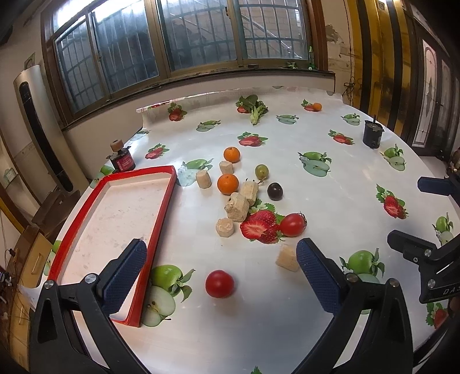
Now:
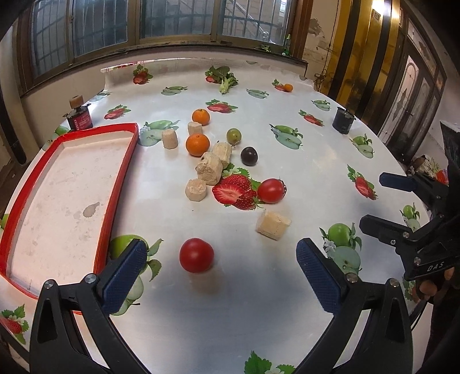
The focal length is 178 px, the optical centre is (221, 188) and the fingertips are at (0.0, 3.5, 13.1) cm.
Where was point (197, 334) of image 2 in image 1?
[214, 348]
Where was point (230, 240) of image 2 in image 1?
[252, 271]
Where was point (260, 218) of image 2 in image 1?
[280, 252]
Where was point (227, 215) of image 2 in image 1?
[251, 250]
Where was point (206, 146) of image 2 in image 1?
[235, 186]
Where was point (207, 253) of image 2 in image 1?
[228, 282]
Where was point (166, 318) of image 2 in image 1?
[191, 334]
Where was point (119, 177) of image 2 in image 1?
[160, 216]
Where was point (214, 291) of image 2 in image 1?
[234, 314]
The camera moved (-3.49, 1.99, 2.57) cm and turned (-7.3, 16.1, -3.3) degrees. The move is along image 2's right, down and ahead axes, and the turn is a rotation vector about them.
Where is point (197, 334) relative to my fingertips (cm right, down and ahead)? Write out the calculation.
Match in image 1: (214, 348)
Lens distortion: significant, but it mostly cancels in the depth
Corrected for the turn = (214, 348) rotated by (7.3, -16.1, 3.3) degrees = (157, 316)
Disparity in x = 157 - 197 = -40 px
Pixels from centre = 157 - 221 = -64 px
Depth = (focal length · move right - pixels from centre · move ahead) / disparity = (178 · (-3.49) - (-64) · 2.57) / (-40) = (-621.22 - (-164.48)) / (-40) = -456.74 / (-40) = 11.4 cm
Right of the camera ≈ -2.0 cm
Down from the camera ≈ 12.6 cm
From the fingertips = (right, down, depth) - fingertips = (-2.0, 12.6, 11.4) - (0.0, 3.5, 13.1) = (-2.0, 9.1, -1.7) cm
Would the fingertips close on that exact spot? no
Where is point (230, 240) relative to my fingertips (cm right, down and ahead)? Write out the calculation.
Match in image 1: (252, 271)
Lens distortion: too large to triangulate
Estimated depth ≈ 18.7 cm
Right of the camera = (x - centre x) · depth / focal length = (230 - 221) · 18.7 / 178 = 0.9 cm
Down from the camera = (y - centre y) · depth / focal length = (240 - 188) · 18.7 / 178 = 5.5 cm
From the fingertips = (right, down, depth) - fingertips = (0.9, 5.5, 18.7) - (0.0, 3.5, 13.1) = (0.9, 2.0, 5.6) cm
Would the fingertips close on that exact spot? no
